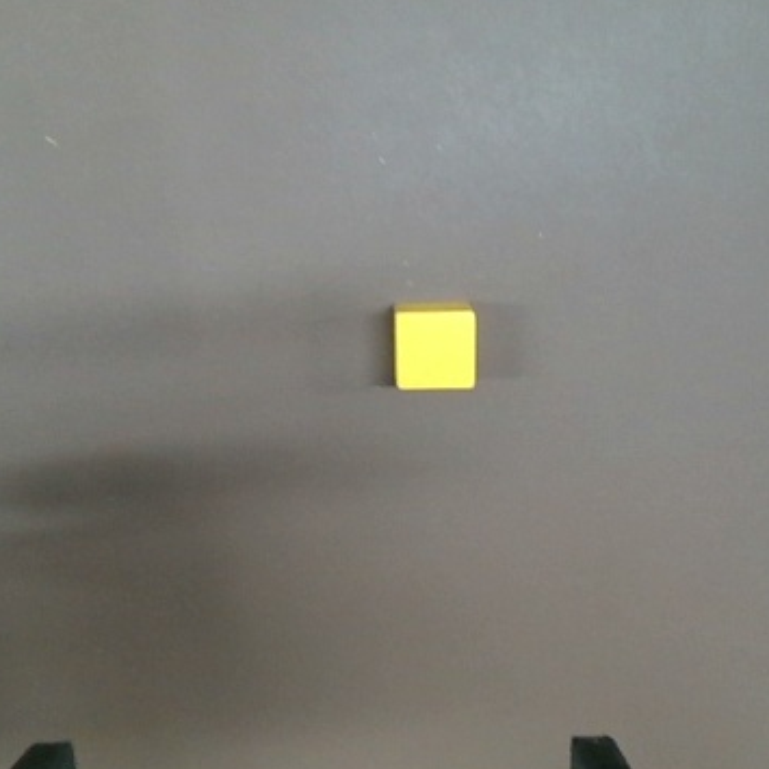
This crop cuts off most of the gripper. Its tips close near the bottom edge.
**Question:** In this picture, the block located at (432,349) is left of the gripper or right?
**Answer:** right

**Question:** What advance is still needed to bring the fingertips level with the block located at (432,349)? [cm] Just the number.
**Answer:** 39.6

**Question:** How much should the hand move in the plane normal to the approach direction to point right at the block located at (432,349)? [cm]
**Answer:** 4.8 to the right, 7.8 up

